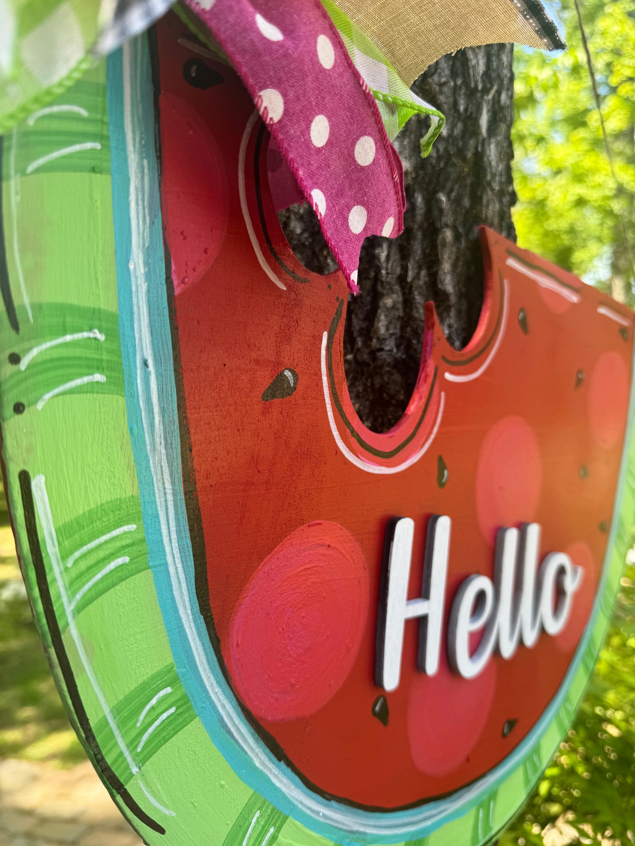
Of the white letter @ x=411, y=607 and the point at x=453, y=297, the shallower in depth is the white letter @ x=411, y=607.
The range from the camera to the point at x=257, y=527 is 39.0 cm.
The distance from the camera to the point at x=345, y=184 is 35.9 cm.
From the viewpoint of this photo, the point at x=451, y=18 is 39.0 cm away.
